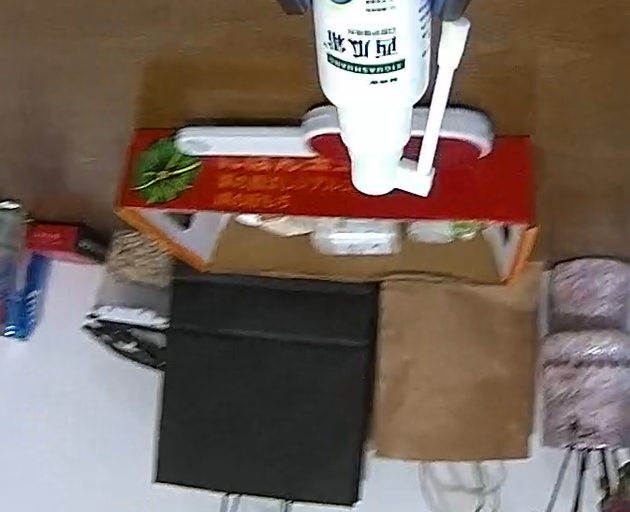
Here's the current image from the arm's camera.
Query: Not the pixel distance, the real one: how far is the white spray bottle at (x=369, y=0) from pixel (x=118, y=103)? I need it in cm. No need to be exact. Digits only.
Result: 43
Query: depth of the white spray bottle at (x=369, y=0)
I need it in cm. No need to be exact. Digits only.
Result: 13
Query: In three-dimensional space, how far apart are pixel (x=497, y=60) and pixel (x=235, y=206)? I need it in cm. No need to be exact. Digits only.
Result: 23
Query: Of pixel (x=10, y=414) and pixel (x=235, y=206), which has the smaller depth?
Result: pixel (x=235, y=206)
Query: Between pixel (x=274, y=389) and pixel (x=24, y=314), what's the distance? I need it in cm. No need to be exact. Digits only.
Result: 41
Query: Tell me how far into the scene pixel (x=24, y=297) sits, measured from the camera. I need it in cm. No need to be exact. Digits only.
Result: 97
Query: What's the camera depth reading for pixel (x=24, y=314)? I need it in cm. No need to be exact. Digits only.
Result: 97
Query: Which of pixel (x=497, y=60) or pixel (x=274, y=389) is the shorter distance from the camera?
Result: pixel (x=497, y=60)
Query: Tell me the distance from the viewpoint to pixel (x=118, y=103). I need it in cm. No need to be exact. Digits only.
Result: 53
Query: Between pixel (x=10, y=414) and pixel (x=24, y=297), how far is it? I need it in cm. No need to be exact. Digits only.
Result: 18
